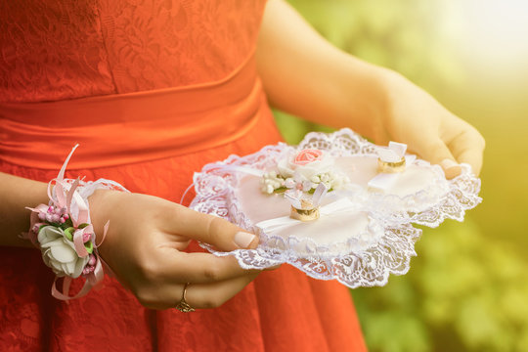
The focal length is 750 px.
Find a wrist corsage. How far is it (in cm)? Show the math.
Position in the image: (69, 233)
Edge pixels: (69, 297), (71, 151)
Size in the image = √((71 - 69)² + (297 - 151)²) = 146 px
Actual size ≈ 10.9 cm
Depth = focal length × actual size / size in the image = 750 × 10.9 / 146 = 56.0 cm
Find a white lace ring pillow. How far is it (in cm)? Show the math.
Position in the image: (343, 206)
Edge pixels: (193, 202), (476, 204)
Size in the image = √((476 - 193)² + (204 - 202)²) = 283 px
Actual size ≈ 21.6 cm
Depth = focal length × actual size / size in the image = 750 × 21.6 / 283 = 57.2 cm
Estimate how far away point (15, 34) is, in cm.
59.1
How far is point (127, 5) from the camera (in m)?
0.588
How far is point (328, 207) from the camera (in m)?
0.557
